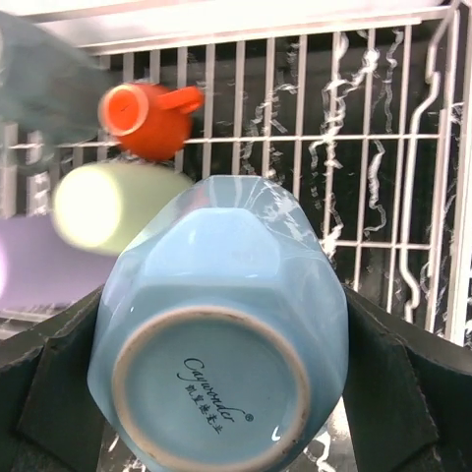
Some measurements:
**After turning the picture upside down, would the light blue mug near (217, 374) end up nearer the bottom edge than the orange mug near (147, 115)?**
No

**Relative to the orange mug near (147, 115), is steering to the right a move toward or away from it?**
Away from

